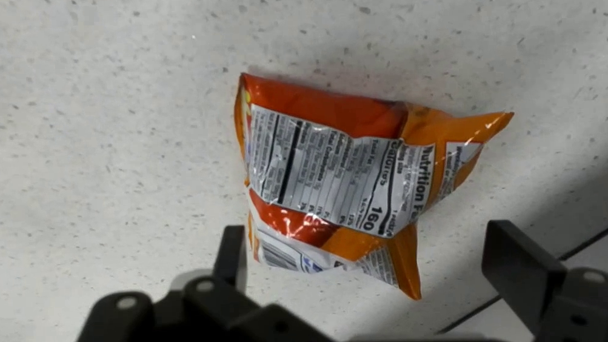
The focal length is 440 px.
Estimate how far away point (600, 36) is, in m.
0.186
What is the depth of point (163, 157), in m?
0.227
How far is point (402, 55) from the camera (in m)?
0.189
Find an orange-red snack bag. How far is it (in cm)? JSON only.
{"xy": [354, 159], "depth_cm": 18.5}
